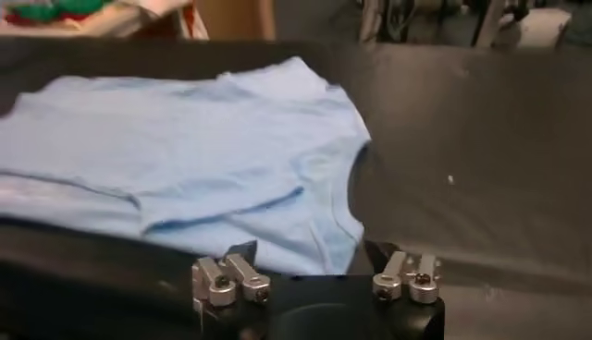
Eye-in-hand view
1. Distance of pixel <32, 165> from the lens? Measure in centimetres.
Estimated at 32.1 centimetres.
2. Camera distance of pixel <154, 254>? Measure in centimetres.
Approximately 26.0 centimetres.
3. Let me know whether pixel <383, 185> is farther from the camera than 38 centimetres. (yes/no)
No.
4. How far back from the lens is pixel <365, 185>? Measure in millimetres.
288 millimetres from the camera.
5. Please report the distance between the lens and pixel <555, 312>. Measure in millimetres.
It's about 197 millimetres away.
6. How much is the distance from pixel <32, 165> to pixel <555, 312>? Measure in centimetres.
The distance is about 47.9 centimetres.
